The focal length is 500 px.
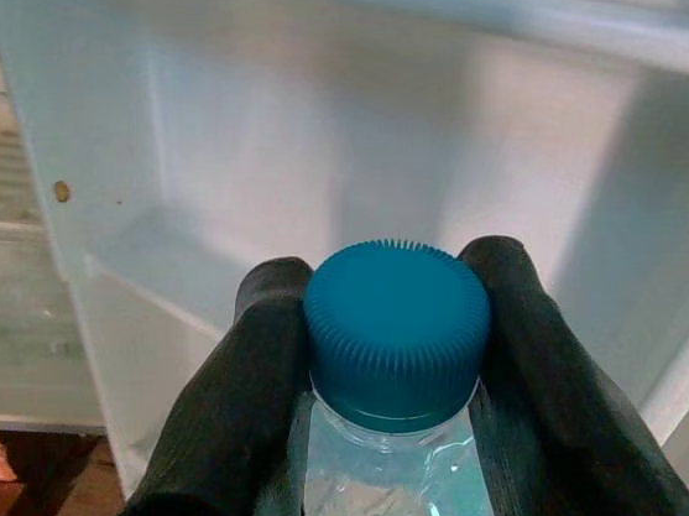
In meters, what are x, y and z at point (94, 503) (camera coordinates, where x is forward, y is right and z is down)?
(0.649, -0.324, 0.318)

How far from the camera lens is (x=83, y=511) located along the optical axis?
2.103 ft

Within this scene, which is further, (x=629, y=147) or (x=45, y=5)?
(x=45, y=5)

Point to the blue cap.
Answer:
[396,329]

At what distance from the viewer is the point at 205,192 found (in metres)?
0.338

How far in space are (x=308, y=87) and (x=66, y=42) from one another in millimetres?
141

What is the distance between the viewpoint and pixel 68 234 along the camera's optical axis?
0.331 meters

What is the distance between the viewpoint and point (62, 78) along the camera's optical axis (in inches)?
11.15

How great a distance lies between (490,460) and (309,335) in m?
0.034

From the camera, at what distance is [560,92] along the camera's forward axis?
18.6 centimetres

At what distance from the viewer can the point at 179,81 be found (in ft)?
0.998

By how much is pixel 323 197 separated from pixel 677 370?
0.607 feet

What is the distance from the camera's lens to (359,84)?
235mm

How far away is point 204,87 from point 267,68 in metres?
0.054

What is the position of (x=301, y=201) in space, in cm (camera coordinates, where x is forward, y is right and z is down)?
(29.1, -2.5, -3.3)

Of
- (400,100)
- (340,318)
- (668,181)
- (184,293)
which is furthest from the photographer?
(184,293)

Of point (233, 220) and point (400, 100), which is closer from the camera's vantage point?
point (400, 100)

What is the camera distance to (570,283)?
0.722 feet
